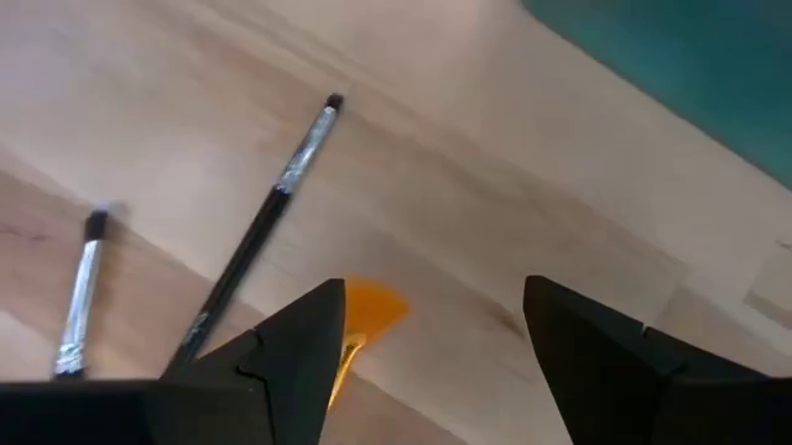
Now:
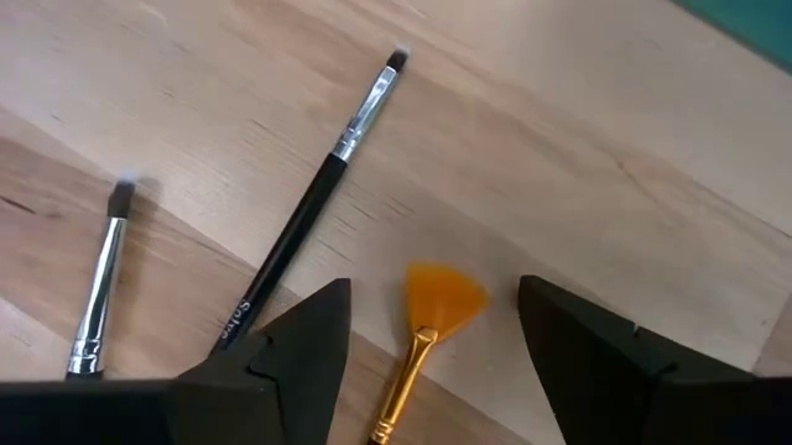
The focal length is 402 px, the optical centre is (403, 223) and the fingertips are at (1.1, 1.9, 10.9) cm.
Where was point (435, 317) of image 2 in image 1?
[364, 324]
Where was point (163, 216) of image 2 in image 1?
[133, 238]
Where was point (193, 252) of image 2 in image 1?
[158, 268]
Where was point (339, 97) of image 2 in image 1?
[285, 133]
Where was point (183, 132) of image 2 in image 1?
[150, 167]
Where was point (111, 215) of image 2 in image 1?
[88, 237]
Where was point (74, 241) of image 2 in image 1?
[57, 259]
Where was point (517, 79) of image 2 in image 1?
[444, 120]
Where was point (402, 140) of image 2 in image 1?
[340, 171]
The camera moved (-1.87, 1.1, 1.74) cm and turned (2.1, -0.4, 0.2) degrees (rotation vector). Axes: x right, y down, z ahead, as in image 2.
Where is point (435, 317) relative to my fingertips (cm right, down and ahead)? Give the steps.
Match in image 1: (364, 324)
Lens distortion: small
Corrected for the turn = (364, 324) rotated by (-2.1, 0.4, -0.2) degrees = (367, 340)
Parallax in x = 367 − 435 = -68 px
Pixels from centre = 367 − 403 = -36 px
Depth = (focal length × move right − pixels from centre × move ahead) / parallax = (402 × (-1.87) − (-36) × 1.74) / (-68) = (-751.74 − (-62.64)) / (-68) = -689.1 / (-68) = 10.1 cm
Right of the camera = (x − centre x) × depth / focal length = (435 − 403) × 10.1 / 402 = 0.8 cm
Down from the camera = (y − centre y) × depth / focal length = (317 − 223) × 10.1 / 402 = 2.4 cm
Offset = (right, down, depth) − fingertips = (0.8, 2.4, 10.1) − (1.1, 1.9, 10.9) = (-0.3, 0.5, -0.8) cm
Between the fingers? yes
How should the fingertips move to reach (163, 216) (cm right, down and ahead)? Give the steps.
Match in image 1: (133, 238)
Lens distortion: small
Corrected for the turn = (133, 238) rotated by (-2.1, 0.4, -0.2) degrees = (137, 254)
Parallax in y = 254 − 216 = 38 px
Pixels from centre = 254 − 223 = 31 px
Depth = (focal length × move down − pixels from centre × move ahead) / parallax = (402 × 1.1 − 31 × 1.74) / 38 = (442.2 − 53.94) / 38 = 388.26 / 38 = 10.2 cm
Right of the camera = (x − centre x) × depth / focal length = (163 − 403) × 10.2 / 402 = -6.1 cm
Down from the camera = (y − centre y) × depth / focal length = (216 − 223) × 10.2 / 402 = -0.2 cm
Offset = (right, down, depth) − fingertips = (-6.1, -0.2, 10.2) − (1.1, 1.9, 10.9) = (-7.2, -2.1, -0.7) cm
Between the fingers? no
